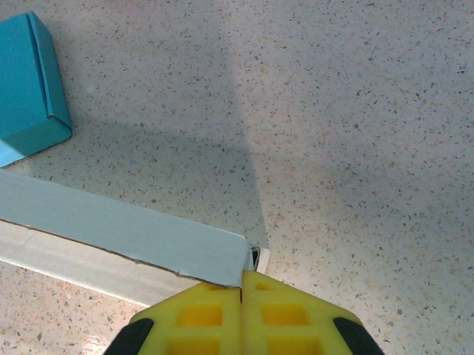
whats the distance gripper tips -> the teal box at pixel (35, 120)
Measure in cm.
25.0
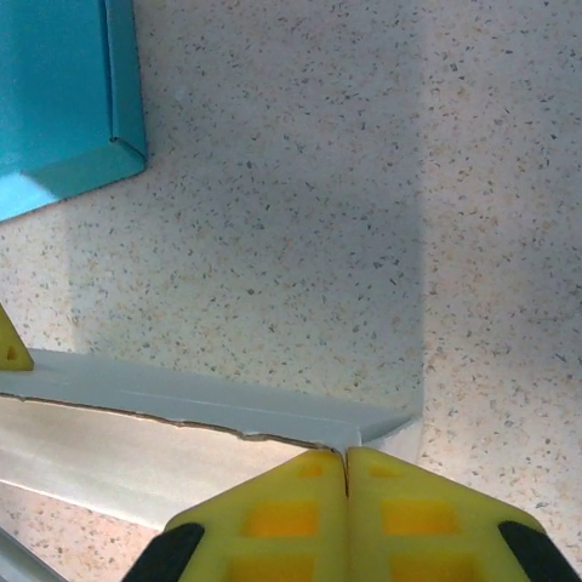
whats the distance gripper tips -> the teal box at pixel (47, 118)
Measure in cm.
29.1
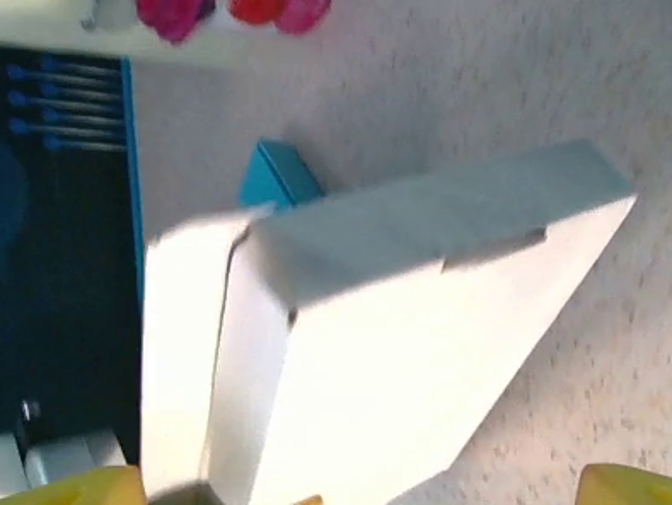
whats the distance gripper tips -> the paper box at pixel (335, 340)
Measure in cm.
7.9
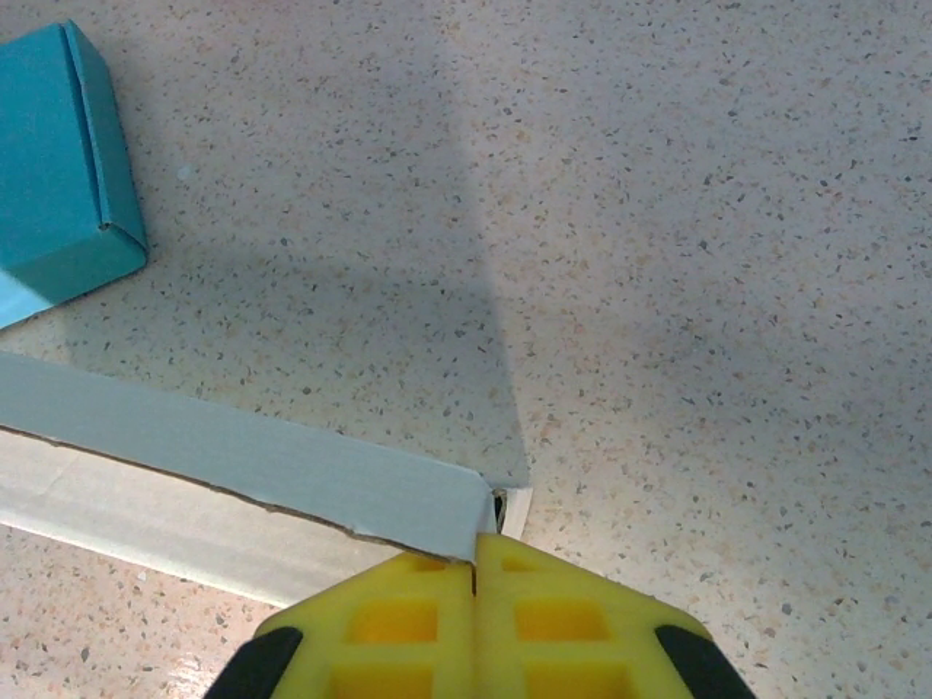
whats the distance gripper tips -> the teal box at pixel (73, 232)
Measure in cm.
25.3
